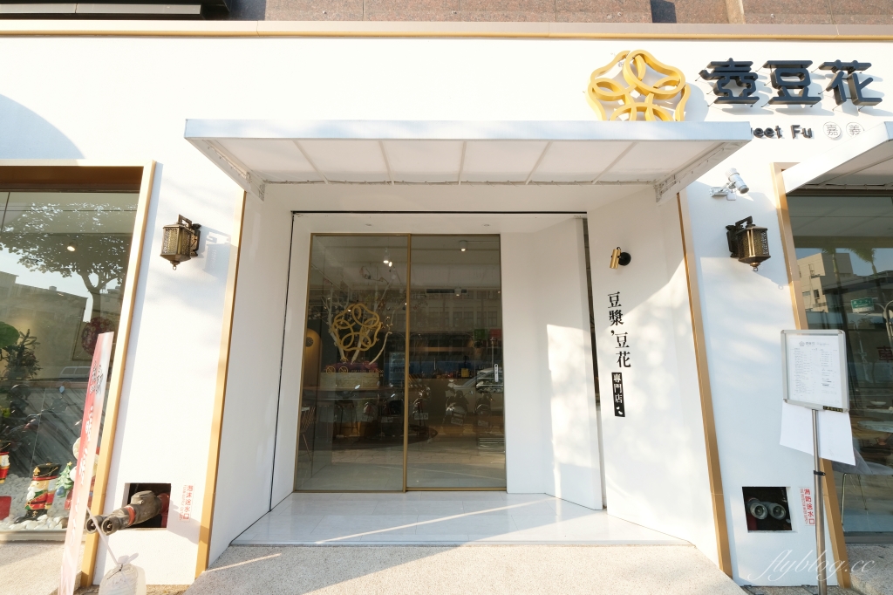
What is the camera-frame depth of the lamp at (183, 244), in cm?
269.6
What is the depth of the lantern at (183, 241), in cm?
269.6
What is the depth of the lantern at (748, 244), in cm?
271.5
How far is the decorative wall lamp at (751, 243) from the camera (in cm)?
271.5
